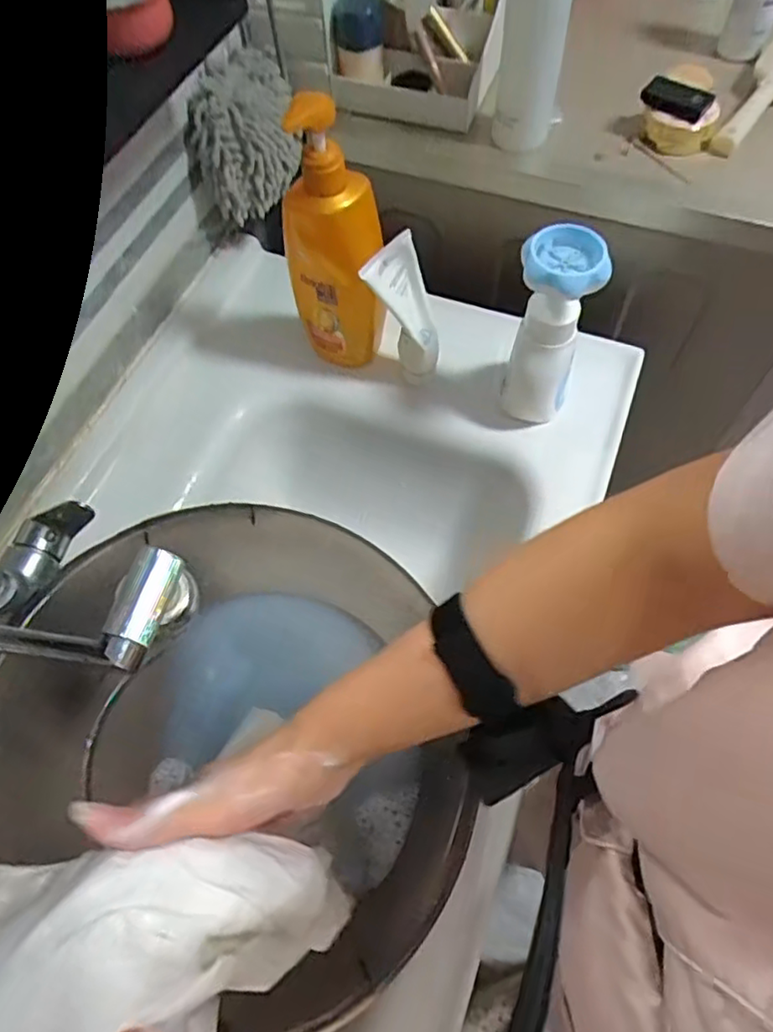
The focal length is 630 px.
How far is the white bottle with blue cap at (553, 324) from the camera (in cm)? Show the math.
Edges: (571, 223), (544, 423)
Physical size ≈ 18.4 cm
Apparent size = √((571 - 544)² + (423 - 223)²) = 202 px
Depth = focal length · physical size / apparent size = 630 · 18.4 / 202 = 57.4 cm
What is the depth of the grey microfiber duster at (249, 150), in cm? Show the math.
Edges: (254, 47), (228, 234)
Physical size ≈ 20.0 cm
Apparent size = √((254 - 228)² + (234 - 47)²) = 189 px
Depth = focal length · physical size / apparent size = 630 · 20.0 / 189 = 66.7 cm
